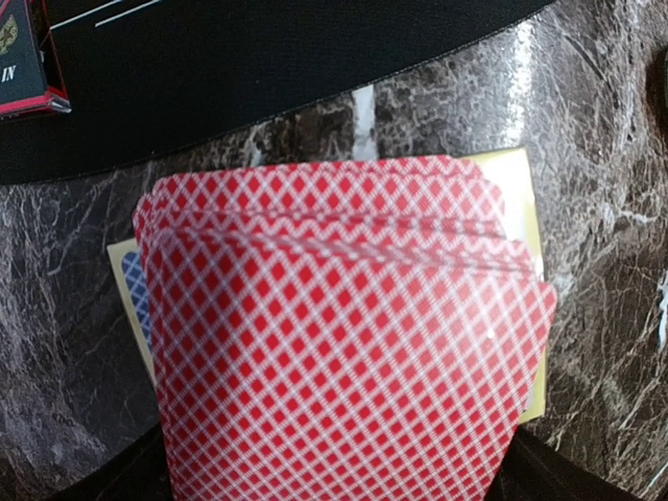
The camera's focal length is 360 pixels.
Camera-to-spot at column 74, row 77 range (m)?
0.077m
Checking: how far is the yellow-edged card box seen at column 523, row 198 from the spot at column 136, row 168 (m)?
0.092m
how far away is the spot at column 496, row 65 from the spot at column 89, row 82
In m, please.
0.111m
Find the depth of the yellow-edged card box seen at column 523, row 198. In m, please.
0.063m
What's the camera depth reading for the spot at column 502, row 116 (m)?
0.079m
